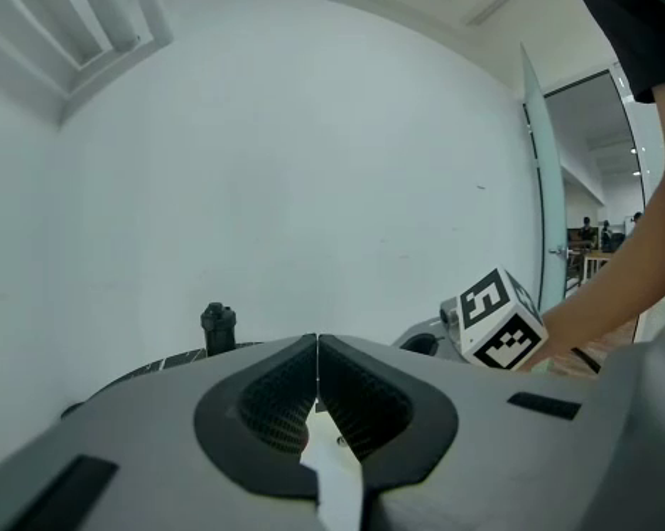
State how much farther from the camera the spot at pixel x=475, y=121 is than the spot at pixel x=128, y=171.
573 millimeters, approximately.
State how much farther from the camera the spot at pixel x=446, y=163 is than the spot at pixel x=357, y=192.
172 millimeters, approximately.
State how much farther from the camera the spot at pixel x=380, y=278 is than the spot at pixel x=293, y=161.
203 millimeters, approximately.
How far is it from the spot at pixel x=446, y=163 over to the spot at pixel x=475, y=121?
It comes to 552 millimeters.
Roughly how far is the spot at pixel x=293, y=161 from the spot at pixel x=469, y=121 in the actual scene?
Approximately 1301 millimeters.
Tell me the distance from the viewpoint to the spot at pixel x=469, y=121.
About 1158 millimeters from the camera.
If you measured straight from the spot at pixel x=380, y=278 to the spot at pixel x=128, y=171 with a ruler, what would you get?
1220 millimeters
